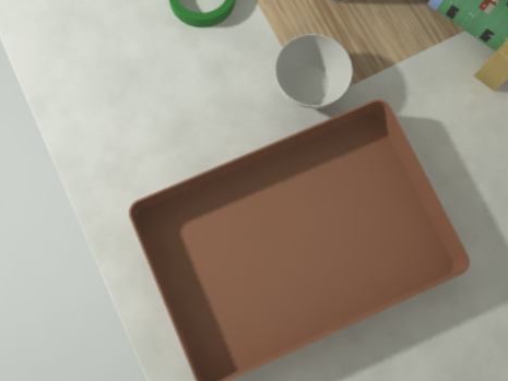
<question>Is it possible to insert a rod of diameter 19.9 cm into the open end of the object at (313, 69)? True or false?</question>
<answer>false</answer>
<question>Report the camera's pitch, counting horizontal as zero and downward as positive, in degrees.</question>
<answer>78 deg</answer>
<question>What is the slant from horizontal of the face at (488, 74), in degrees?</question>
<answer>90 deg</answer>
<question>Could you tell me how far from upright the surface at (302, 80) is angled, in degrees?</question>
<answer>90 deg</answer>
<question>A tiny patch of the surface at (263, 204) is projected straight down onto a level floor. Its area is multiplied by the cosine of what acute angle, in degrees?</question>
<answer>0 deg</answer>
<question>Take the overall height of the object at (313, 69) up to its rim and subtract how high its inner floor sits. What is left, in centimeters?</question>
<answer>4.8 cm</answer>
